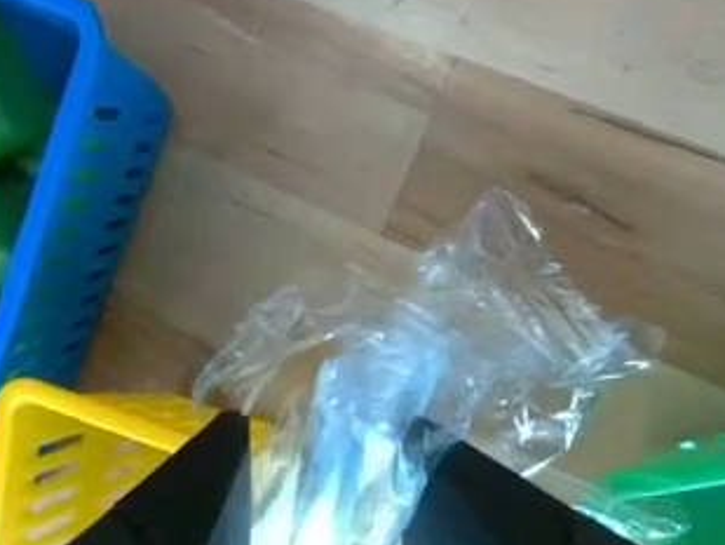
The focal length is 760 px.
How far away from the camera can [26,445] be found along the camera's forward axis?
140mm

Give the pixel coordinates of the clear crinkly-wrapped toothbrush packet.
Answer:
(421,369)

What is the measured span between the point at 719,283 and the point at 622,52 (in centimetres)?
4.9

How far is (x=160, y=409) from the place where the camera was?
6.18 inches

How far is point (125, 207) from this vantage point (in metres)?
0.183

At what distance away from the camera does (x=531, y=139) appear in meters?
0.167

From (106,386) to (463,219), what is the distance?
0.106 metres

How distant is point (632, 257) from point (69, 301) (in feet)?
0.403

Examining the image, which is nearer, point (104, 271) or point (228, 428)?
point (228, 428)

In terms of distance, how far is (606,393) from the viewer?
0.167m

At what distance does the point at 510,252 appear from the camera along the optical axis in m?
0.169

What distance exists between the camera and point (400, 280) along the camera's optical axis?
177mm

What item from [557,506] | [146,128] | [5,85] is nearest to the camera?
[557,506]

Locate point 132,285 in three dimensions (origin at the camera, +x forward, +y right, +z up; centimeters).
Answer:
(19.8, -6.2, -0.3)

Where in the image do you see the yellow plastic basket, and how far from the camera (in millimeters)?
(69, 475), 157 millimeters

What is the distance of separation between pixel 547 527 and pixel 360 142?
12.0cm

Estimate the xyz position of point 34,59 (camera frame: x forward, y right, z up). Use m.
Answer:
(0.164, -0.073, 0.047)

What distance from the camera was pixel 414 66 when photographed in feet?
0.567
